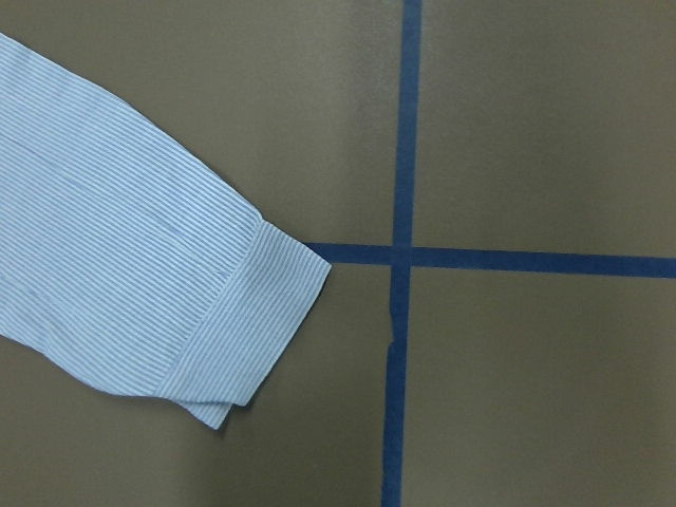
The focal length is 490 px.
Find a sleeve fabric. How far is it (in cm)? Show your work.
Pixel: (146, 279)
Edge pixels: (46, 356), (173, 139)
Size in pixels = sqrt((173 - 46)^2 + (356 - 139)^2) = 251 px
Physical size: about 13.6 cm
Distance = focal length * physical size / size in pixels = 490 * 13.6 / 251 = 26.5 cm
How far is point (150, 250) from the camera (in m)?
0.26
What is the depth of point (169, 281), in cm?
26.2
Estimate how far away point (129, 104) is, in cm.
27.3
